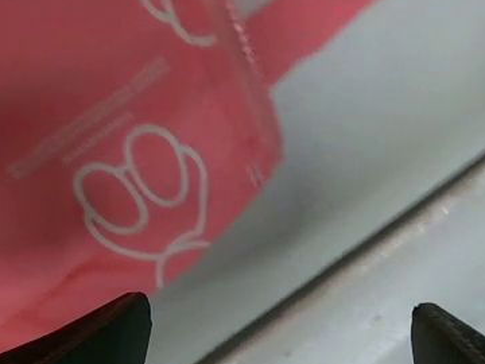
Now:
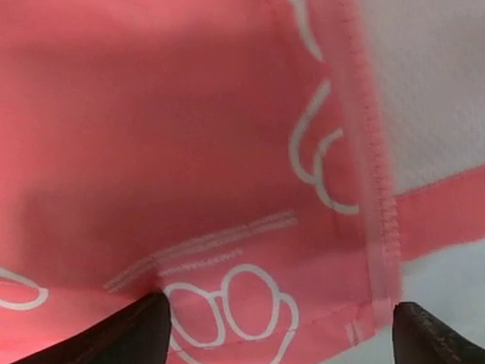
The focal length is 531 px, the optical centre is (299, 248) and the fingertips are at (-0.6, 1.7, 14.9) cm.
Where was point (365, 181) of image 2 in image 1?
[213, 8]
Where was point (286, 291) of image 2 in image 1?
[185, 142]
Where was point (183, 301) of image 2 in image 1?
[95, 185]
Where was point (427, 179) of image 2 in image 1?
out of view
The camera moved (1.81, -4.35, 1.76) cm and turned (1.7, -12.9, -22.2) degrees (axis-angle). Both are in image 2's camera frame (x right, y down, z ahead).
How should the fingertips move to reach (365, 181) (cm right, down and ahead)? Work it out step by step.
Same point in image 1: (213, 8)
Lens distortion: small
Corrected for the turn = (213, 8) rotated by (-1.7, 12.9, 22.2) degrees = (424, 33)
Parallax in y = 33 - 181 = -148 px
Pixels from centre = 33 - 248 = -215 px
Depth = (focal length * move down - pixels from centre * move ahead) / parallax = (531 * (-4.35) - (-215) * 1.76) / (-148) = (-2309.85 - (-378.4)) / (-148) = -1931.45 / (-148) = 13.1 cm
Right of the camera = (x - centre x) * depth / focal length = (365 - 299) * 13.1 / 531 = 1.6 cm
Down from the camera = (y - centre y) * depth / focal length = (181 - 248) * 13.1 / 531 = -1.7 cm
Offset = (right, down, depth) - fingertips = (1.6, -1.7, 13.1) - (-0.6, 1.7, 14.9) = (2.2, -3.4, -1.8) cm
Between the fingers? no
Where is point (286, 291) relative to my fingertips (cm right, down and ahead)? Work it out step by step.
Same point in image 1: (185, 142)
Lens distortion: small
Corrected for the turn = (185, 142) rotated by (-1.7, 12.9, 22.2) degrees = (348, 148)
Parallax in y = 148 - 291 = -143 px
Pixels from centre = 148 - 248 = -100 px
Depth = (focal length * move down - pixels from centre * move ahead) / parallax = (531 * (-4.35) - (-100) * 1.76) / (-143) = (-2309.85 - (-176)) / (-143) = -2133.85 / (-143) = 14.9 cm
Right of the camera = (x - centre x) * depth / focal length = (286 - 299) * 14.9 / 531 = -0.4 cm
Down from the camera = (y - centre y) * depth / focal length = (291 - 248) * 14.9 / 531 = 1.2 cm
Offset = (right, down, depth) - fingertips = (-0.4, 1.2, 14.9) - (-0.6, 1.7, 14.9) = (0.2, -0.5, 0.0) cm
Between the fingers? yes
